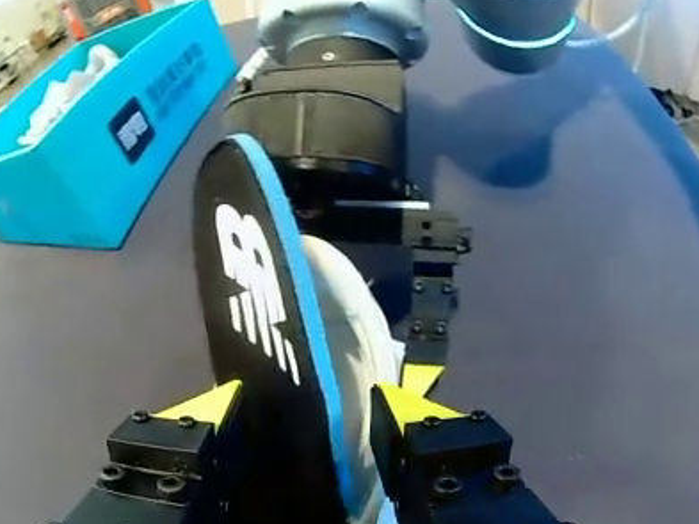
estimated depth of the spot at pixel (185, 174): 0.377 m
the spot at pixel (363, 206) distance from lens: 0.173 m
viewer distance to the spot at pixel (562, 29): 0.195 m
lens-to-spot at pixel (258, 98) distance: 0.124 m
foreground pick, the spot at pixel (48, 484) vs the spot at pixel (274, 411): the spot at pixel (274, 411)
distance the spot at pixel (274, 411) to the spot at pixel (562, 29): 0.284 m
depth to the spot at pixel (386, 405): 0.101 m
